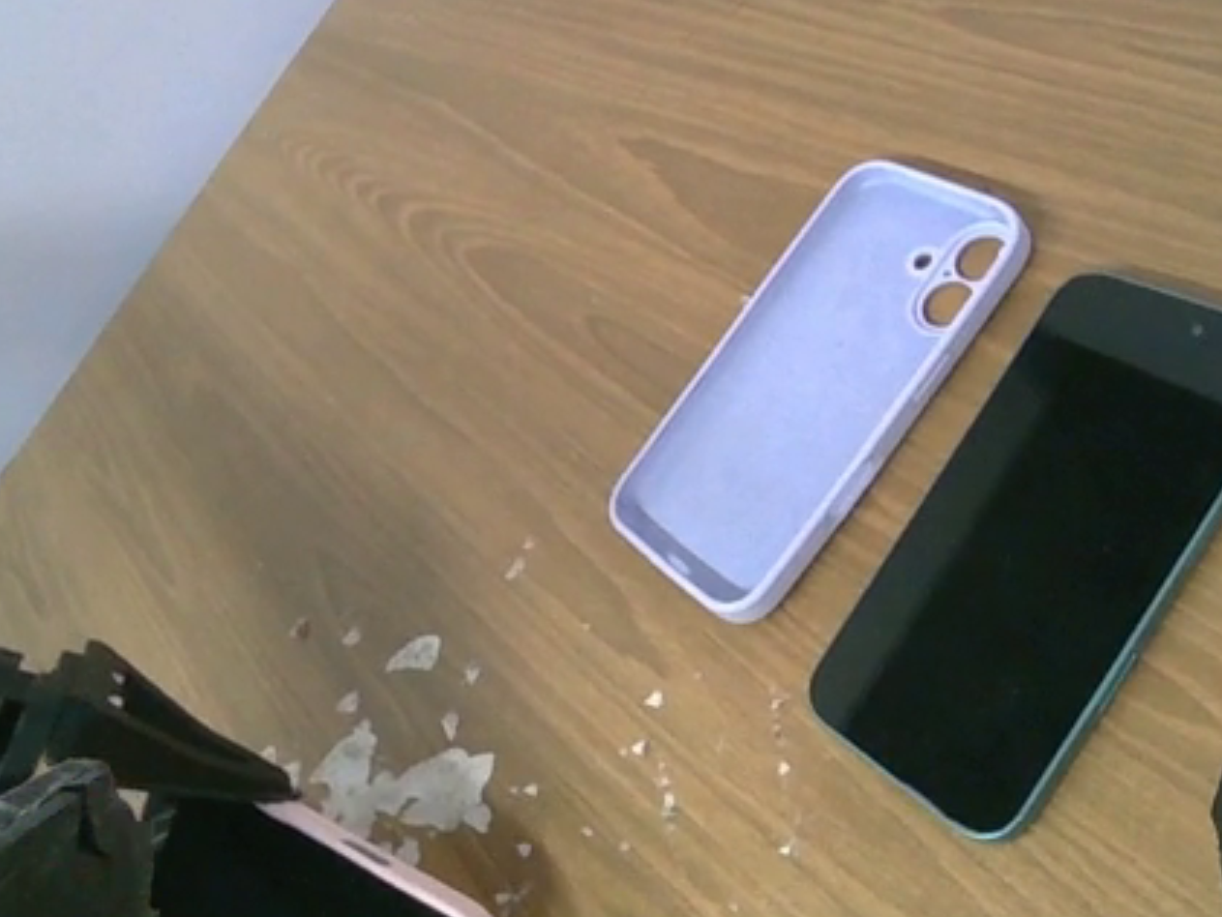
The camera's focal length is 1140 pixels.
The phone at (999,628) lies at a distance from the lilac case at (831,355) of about 109 mm.
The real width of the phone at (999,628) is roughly 69 mm.
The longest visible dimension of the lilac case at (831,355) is 151 mm.
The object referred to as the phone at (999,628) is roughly 146 mm long.
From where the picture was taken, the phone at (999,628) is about 289 mm away.
